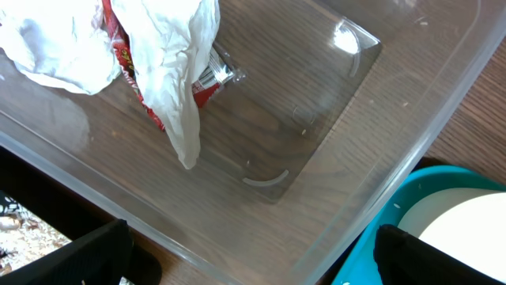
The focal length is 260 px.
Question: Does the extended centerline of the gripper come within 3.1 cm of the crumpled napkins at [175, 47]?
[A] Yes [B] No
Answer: [B] No

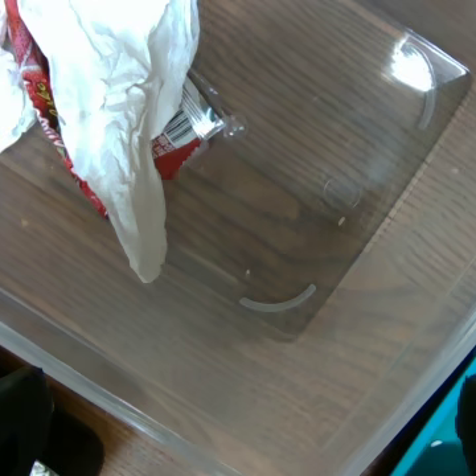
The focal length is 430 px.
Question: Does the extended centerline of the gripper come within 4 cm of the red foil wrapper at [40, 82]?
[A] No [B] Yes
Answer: [A] No

